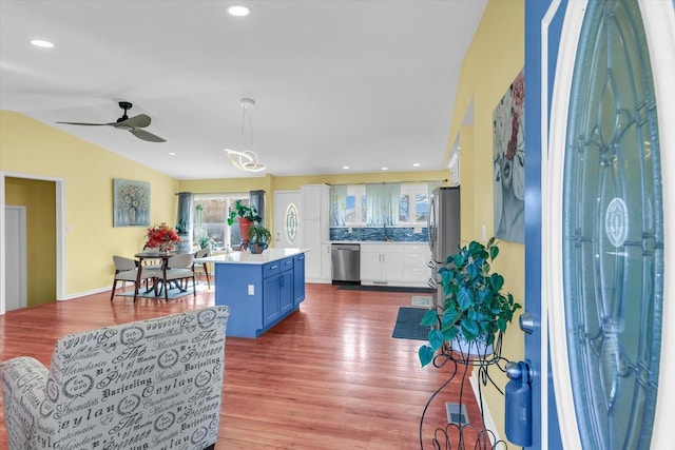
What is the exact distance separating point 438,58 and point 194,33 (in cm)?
204

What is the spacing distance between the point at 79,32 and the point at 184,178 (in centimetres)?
588

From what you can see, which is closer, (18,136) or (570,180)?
(570,180)

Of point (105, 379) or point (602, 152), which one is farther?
point (105, 379)

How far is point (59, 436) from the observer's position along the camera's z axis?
1396mm

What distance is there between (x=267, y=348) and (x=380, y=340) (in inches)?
46.7

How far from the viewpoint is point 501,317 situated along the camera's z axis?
1.38 m

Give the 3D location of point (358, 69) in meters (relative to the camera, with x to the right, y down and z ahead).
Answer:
(0.20, -1.50, 3.38)

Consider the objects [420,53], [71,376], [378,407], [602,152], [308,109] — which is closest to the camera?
[602,152]

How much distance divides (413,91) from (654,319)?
383 centimetres

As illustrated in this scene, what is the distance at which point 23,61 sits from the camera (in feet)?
11.0

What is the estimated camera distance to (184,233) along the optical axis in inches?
327

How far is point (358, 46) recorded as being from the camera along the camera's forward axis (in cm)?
293

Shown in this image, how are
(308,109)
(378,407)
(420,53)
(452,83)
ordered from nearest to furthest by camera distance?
1. (378,407)
2. (420,53)
3. (452,83)
4. (308,109)

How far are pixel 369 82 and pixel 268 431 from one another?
330 cm

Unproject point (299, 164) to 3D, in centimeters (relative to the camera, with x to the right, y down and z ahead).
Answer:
(-76, -119, 698)

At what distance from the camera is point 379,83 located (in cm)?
377

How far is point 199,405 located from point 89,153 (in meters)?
6.12

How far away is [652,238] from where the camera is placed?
439 millimetres

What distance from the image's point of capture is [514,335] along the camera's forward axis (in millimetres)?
1612

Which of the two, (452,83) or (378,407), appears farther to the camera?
(452,83)

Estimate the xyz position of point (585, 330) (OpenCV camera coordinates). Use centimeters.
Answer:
(43, 18, 61)

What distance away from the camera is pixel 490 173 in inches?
80.4
